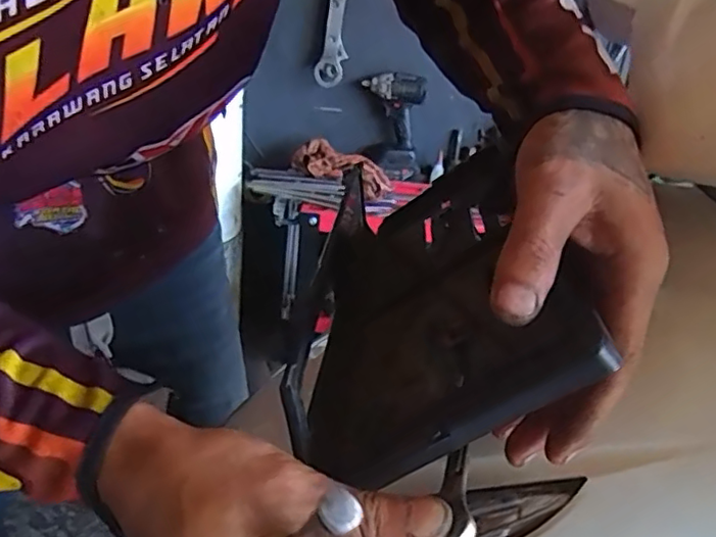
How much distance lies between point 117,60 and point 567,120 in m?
0.197

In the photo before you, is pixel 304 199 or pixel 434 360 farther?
pixel 304 199

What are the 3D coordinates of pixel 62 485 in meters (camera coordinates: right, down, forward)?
(-0.114, 0.084, 0.234)

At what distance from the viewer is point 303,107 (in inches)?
55.57

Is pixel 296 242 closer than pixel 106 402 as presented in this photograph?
No

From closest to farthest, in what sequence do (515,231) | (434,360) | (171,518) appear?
(171,518)
(515,231)
(434,360)

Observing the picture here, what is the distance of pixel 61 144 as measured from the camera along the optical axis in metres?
0.292

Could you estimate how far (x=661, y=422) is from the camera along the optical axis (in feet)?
0.863

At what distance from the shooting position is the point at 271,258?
1.417 meters

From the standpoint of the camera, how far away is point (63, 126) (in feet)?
0.933

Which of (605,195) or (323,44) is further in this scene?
(323,44)

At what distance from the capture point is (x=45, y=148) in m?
0.289

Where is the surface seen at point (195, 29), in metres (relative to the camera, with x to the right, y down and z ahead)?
(-0.075, -0.110, 0.279)

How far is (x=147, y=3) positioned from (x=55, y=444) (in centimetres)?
18.5

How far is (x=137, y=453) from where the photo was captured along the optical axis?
0.732ft

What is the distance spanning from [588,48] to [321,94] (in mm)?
1180

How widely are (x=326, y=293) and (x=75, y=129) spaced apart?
0.880 meters

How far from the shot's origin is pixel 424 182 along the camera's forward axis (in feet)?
4.641

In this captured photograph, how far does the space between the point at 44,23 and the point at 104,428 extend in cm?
15.7

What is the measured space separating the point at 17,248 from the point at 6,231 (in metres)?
0.013

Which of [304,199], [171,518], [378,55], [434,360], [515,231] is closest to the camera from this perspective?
[171,518]

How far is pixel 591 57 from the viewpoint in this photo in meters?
0.275

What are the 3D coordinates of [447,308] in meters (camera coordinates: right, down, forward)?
(0.047, 0.021, 0.319)
